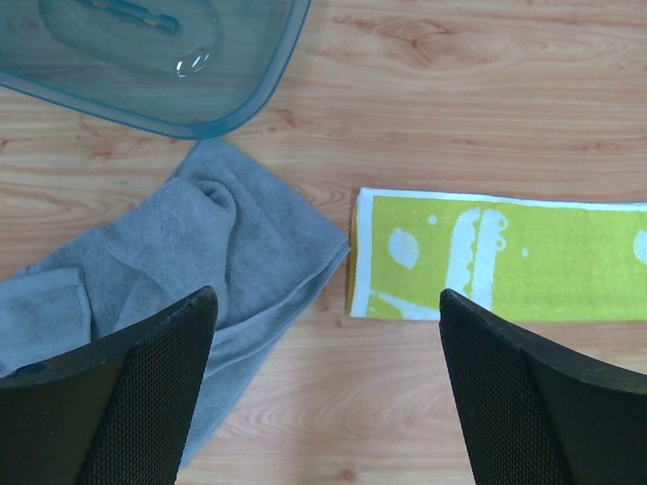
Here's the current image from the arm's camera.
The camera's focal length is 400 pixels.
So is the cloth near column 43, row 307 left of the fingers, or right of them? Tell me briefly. Left, I think.
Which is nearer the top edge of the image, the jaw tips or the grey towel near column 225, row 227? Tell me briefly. The grey towel near column 225, row 227 is nearer the top of the image than the jaw tips.
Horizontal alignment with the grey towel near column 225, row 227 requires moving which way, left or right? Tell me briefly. That's left.
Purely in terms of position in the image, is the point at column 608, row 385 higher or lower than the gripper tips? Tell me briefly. In the image, the point at column 608, row 385 appears lower than the gripper tips.
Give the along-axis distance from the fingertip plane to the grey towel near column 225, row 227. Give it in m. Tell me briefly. About 0.138 m.
